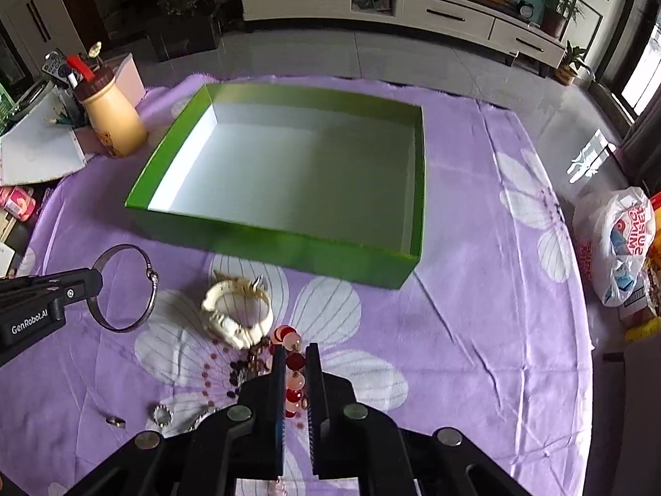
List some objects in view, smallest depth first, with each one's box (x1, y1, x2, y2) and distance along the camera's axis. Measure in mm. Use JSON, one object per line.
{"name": "white wristwatch", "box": [201, 272, 274, 350], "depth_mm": 239}
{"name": "green box", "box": [125, 83, 425, 289], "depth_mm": 335}

